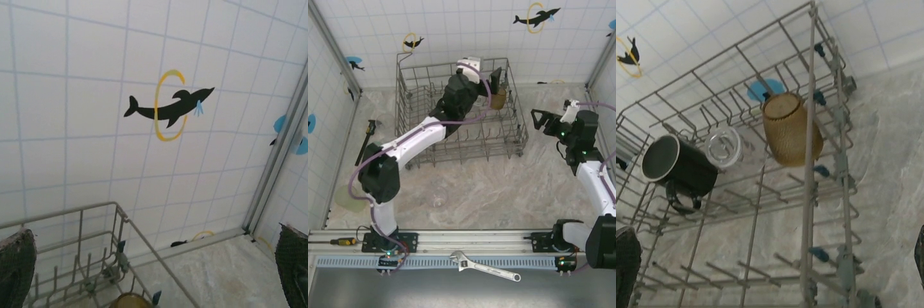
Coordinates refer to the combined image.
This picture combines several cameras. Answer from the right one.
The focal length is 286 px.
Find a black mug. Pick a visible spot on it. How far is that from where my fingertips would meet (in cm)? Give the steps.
Where the fingertips would meet: at (776, 241), depth ~ 9.5 cm
Black mug: at (681, 167), depth ~ 42.7 cm
Ahead = object depth - fingertip depth = 42.7 - 9.5 = 33.2 cm
Right of the fingertips ~ -13.7 cm
Down from the fingertips ~ 1.1 cm
Distance = sqrt(ahead**2 + right**2 + down**2) = sqrt(33.2**2 + (-13.7)**2 + 1.1**2) = 35.9 cm
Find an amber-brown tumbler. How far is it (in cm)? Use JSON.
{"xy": [790, 129], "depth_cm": 33.9}
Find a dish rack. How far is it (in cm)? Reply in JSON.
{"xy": [810, 71], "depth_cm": 30.3}
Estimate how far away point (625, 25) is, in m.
0.555
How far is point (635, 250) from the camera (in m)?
0.093
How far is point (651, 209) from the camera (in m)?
0.621
